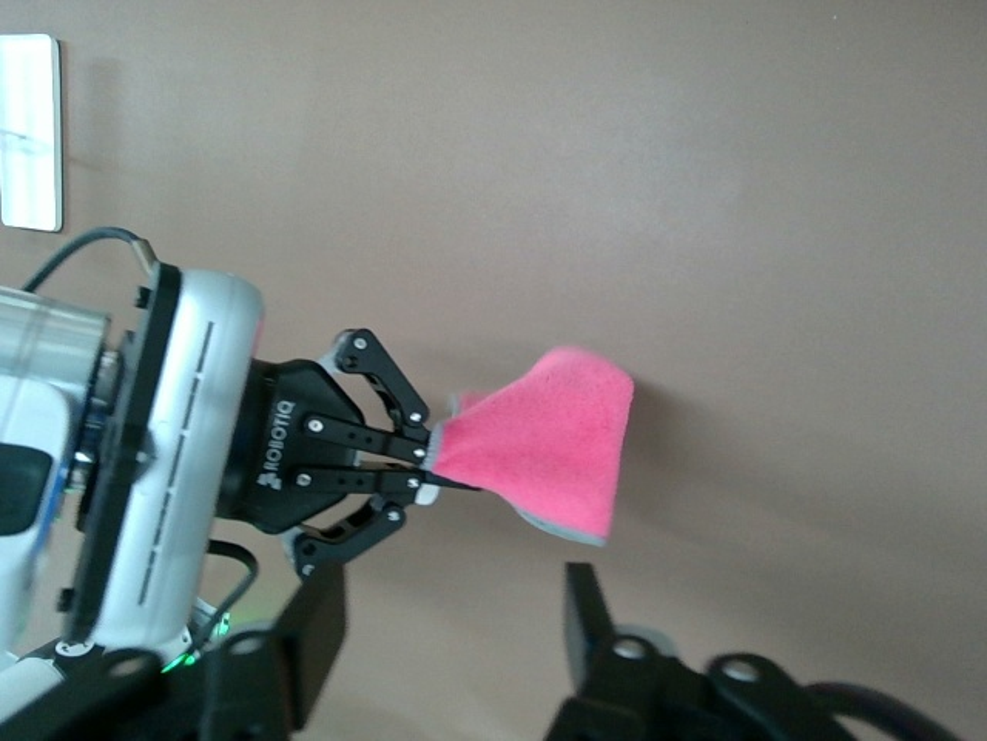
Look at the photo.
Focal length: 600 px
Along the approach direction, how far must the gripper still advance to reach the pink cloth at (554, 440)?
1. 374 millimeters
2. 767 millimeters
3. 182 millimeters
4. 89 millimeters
3

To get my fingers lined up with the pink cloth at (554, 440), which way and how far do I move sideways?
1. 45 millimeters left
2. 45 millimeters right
2

